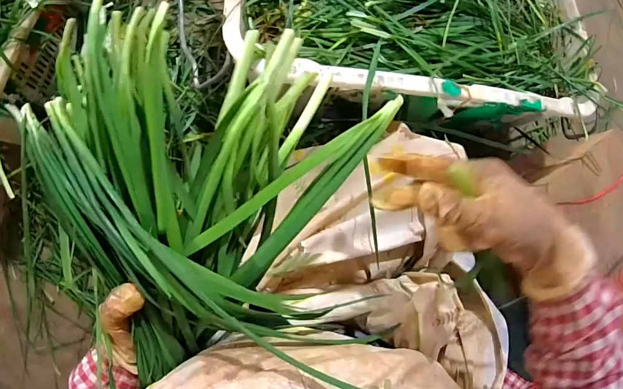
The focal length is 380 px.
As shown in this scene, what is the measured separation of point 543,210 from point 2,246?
3.344 feet

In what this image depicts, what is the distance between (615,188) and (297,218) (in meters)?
0.723

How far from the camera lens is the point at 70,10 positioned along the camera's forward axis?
1.719 feet

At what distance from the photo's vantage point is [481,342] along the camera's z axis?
0.468 meters

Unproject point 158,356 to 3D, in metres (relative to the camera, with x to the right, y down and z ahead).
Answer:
(-0.123, 0.138, 0.279)

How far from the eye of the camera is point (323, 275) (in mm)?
428

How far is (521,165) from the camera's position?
2.502ft

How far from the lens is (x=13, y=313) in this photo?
69.6cm

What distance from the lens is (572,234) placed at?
0.740ft

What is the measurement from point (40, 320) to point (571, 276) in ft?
3.222

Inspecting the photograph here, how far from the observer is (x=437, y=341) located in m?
0.376

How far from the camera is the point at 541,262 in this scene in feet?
0.765

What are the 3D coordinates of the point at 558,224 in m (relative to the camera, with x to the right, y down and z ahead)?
(0.173, 0.023, 0.224)

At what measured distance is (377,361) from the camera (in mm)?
254

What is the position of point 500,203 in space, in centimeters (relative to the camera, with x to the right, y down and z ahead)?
(12.7, 0.8, 23.3)
